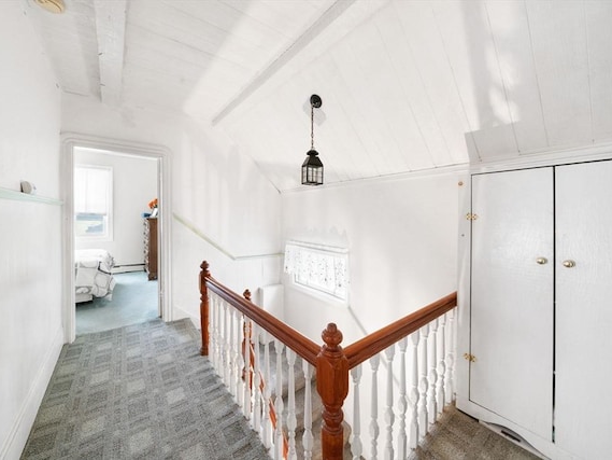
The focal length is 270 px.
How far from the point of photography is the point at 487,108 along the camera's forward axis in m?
1.67

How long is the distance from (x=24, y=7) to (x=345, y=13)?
6.26 ft

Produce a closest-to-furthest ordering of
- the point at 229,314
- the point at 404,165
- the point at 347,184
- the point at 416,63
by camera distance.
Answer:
the point at 416,63 → the point at 229,314 → the point at 404,165 → the point at 347,184

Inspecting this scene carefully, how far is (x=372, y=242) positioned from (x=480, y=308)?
1.15 metres

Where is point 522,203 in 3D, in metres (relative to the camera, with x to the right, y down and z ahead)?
(1.31, -0.16, 1.71)

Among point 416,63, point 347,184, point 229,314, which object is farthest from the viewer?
point 347,184

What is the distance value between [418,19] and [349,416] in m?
3.67

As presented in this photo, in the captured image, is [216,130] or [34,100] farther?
[216,130]

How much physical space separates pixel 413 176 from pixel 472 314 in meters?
1.19

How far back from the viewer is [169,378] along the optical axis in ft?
6.86

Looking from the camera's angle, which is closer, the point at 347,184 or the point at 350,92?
the point at 350,92

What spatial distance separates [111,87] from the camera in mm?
2417

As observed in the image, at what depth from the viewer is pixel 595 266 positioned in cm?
149

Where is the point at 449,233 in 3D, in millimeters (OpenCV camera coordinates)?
(1120, 28, 2190)

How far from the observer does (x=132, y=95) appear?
8.83 ft

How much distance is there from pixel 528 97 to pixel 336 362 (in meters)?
1.70

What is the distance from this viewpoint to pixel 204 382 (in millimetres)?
2078

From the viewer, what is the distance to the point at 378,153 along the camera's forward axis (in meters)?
2.49

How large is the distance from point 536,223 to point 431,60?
3.74 feet

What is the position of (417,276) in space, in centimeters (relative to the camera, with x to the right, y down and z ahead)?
(97, 41, 242)

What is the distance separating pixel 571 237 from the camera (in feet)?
5.08

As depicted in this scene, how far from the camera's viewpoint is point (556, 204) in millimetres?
1594
